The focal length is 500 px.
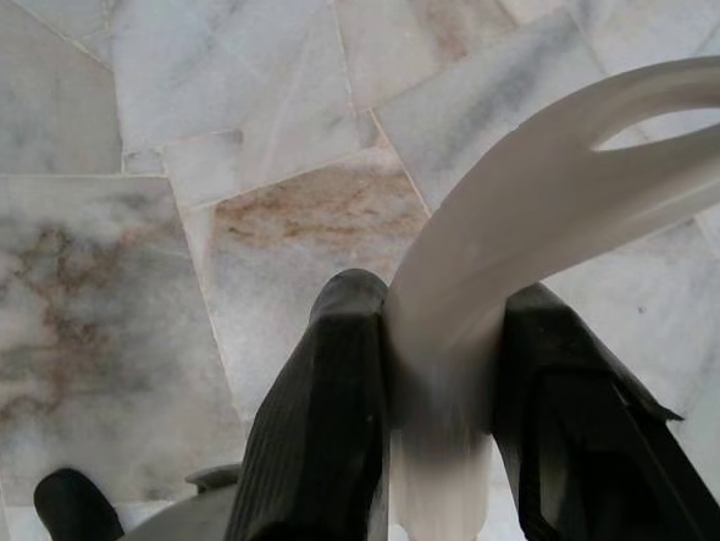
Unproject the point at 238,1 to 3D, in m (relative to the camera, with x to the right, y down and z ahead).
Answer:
(-0.170, -0.377, 0.686)

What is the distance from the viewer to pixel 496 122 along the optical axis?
682mm

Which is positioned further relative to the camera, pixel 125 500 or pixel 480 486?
pixel 125 500

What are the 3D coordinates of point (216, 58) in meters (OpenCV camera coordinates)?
(-0.199, -0.295, 0.681)

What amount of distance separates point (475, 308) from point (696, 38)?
0.860m

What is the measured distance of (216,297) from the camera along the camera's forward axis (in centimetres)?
66.8

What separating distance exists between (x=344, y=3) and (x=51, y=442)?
0.707 meters

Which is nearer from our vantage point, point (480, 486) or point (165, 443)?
point (480, 486)

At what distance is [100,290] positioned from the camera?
2.170ft

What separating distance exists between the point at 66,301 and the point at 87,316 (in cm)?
3.5

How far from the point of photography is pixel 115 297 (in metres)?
0.662

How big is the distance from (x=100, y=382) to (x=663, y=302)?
77.9 centimetres

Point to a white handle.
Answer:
[521, 244]

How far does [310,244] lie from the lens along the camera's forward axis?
67.6 centimetres

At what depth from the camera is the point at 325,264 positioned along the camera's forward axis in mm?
677

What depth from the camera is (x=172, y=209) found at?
673 millimetres

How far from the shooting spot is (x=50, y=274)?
660 millimetres
